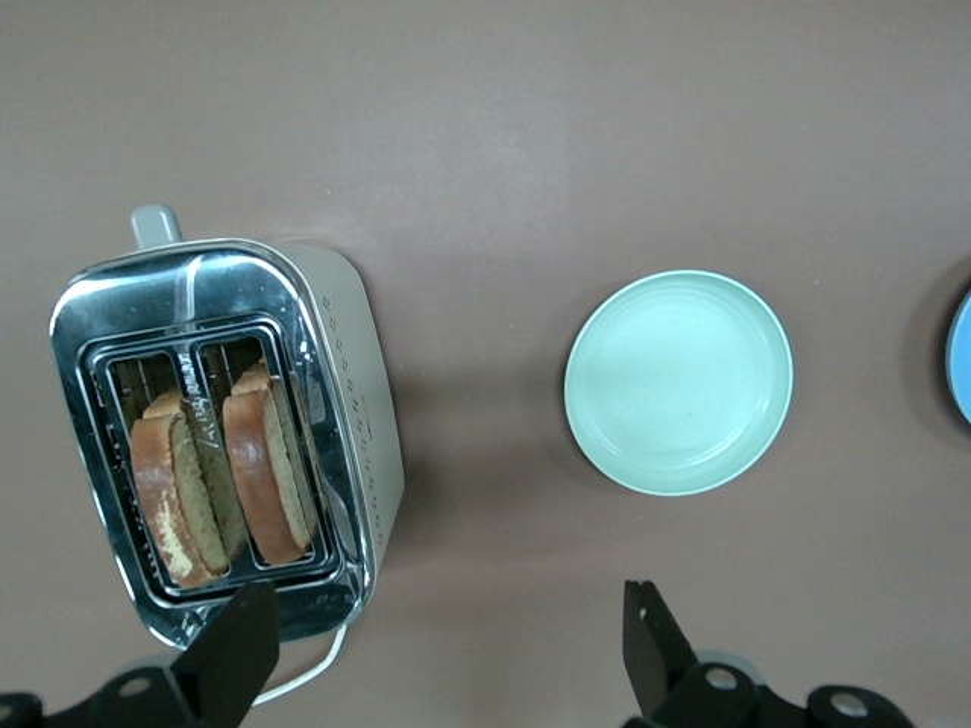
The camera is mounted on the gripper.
As a shutter curtain closes across the frame starting from the right, which is hidden last, the toaster located at column 357, row 440 or the slices located at column 175, row 486?
The slices.

If the slices located at column 175, row 486 is struck on the side facing away from the toaster located at column 357, row 440, which way does it get knocked from the camera's view, right or left?
Right.

